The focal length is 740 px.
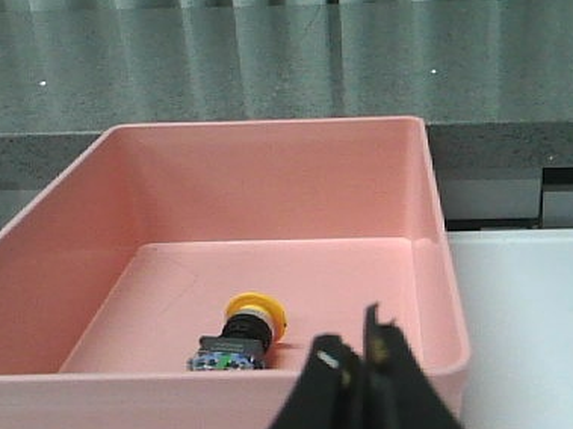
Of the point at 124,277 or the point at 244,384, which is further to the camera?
the point at 124,277

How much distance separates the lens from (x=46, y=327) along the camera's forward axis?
45.5 cm

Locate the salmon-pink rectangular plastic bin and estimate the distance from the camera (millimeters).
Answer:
(168, 420), 299 millimeters

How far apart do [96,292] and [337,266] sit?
0.17 meters

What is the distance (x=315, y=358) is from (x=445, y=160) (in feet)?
1.62

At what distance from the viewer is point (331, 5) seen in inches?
43.40

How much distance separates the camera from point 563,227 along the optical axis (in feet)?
1.96

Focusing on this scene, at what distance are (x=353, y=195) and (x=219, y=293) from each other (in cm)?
12.8

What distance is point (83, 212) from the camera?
512 millimetres

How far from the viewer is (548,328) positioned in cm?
46.9

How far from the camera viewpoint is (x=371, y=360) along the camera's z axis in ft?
0.33

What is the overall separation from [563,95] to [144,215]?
358mm

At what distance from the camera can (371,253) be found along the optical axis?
1.875 ft

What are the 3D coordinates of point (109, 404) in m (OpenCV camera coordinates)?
(-0.067, 0.072, 0.297)

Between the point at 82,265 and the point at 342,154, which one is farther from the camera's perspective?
the point at 342,154

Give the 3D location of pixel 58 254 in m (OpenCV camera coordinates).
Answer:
(-0.140, 0.024, 0.475)

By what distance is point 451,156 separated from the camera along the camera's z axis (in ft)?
1.89

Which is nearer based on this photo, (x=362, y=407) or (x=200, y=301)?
(x=362, y=407)
